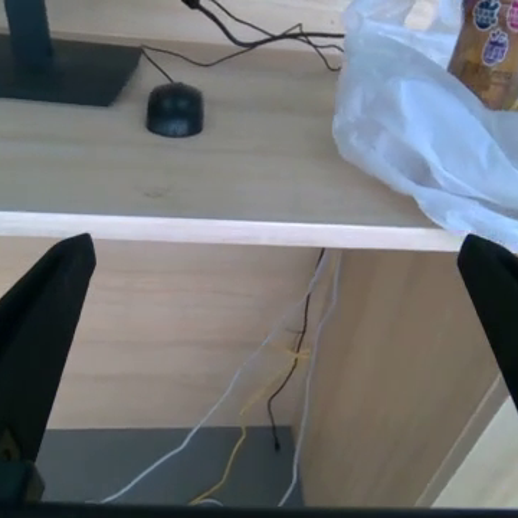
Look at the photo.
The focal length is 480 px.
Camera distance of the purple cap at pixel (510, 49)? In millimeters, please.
Roughly 307 millimeters.
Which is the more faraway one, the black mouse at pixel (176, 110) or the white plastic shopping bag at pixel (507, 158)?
The black mouse is more distant.
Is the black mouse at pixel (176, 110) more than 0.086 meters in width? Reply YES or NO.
NO
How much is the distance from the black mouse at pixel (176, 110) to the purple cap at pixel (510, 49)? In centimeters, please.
It's about 25.5 centimeters.
